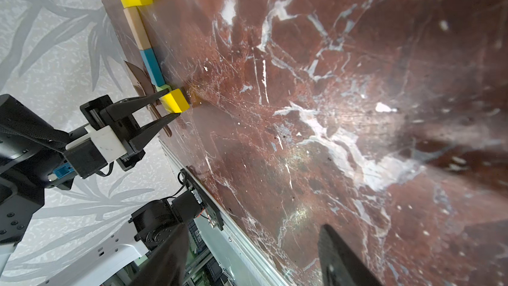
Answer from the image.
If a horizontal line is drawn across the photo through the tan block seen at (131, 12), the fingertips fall below it.
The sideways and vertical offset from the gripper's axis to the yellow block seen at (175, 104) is 0.12 metres left and 0.03 metres down.
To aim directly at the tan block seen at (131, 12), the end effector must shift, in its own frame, up.
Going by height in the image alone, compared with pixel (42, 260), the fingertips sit higher.
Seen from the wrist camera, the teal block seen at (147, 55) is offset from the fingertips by 0.18 metres left.
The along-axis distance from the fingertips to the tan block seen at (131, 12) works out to 0.28 metres.
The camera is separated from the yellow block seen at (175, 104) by 0.30 metres.
